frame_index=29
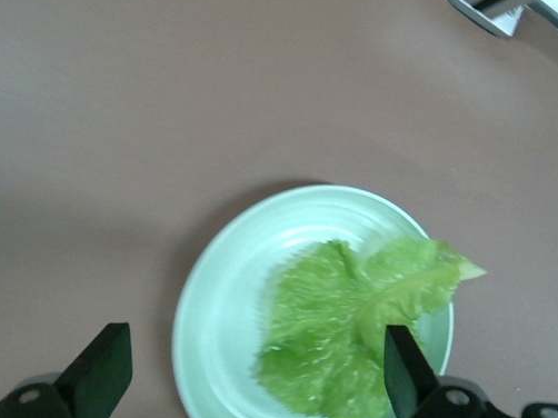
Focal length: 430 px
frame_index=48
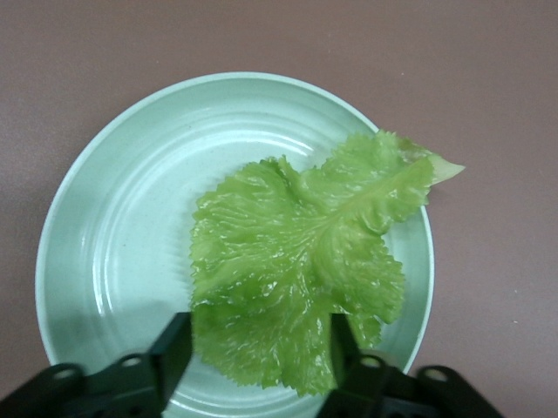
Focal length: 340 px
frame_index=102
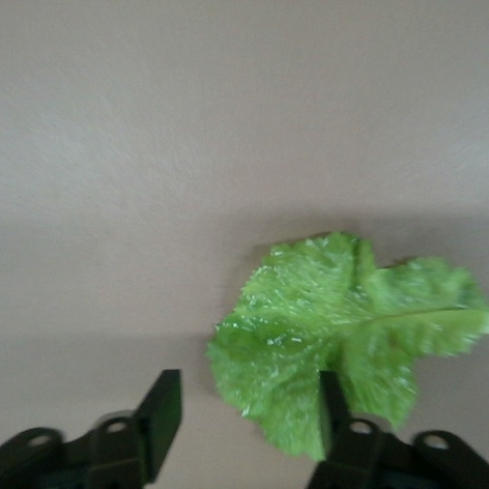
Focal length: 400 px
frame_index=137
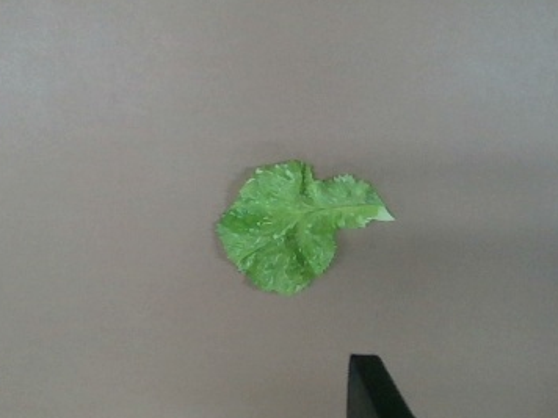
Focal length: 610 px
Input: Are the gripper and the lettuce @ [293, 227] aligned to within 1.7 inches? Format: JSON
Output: {"estimate": false}
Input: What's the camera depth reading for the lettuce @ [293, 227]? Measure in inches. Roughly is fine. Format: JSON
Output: {"estimate_in": 24}
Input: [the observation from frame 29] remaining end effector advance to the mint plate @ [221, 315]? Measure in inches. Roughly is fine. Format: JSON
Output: {"estimate_in": 4}
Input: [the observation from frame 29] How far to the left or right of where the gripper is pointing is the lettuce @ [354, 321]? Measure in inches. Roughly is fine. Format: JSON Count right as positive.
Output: {"right_in": 2}
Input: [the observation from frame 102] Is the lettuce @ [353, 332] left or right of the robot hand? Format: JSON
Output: {"estimate": "right"}
